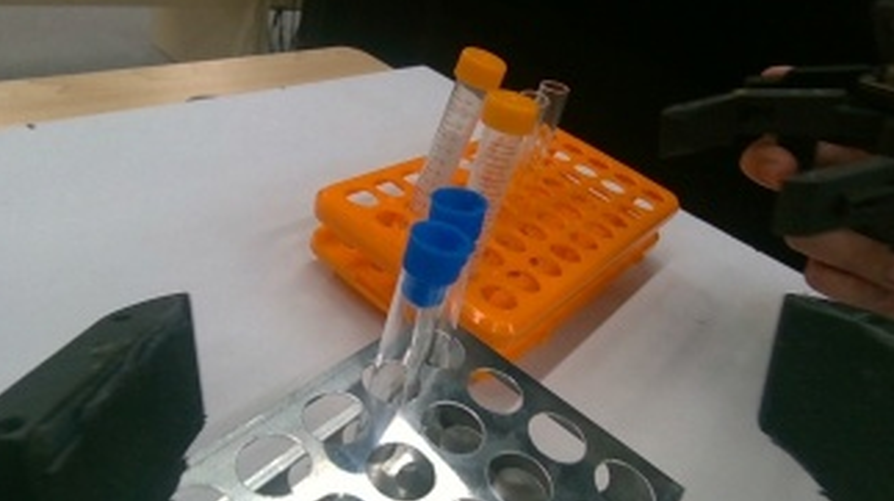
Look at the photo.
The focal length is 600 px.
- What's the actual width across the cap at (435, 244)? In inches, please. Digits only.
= 0.5
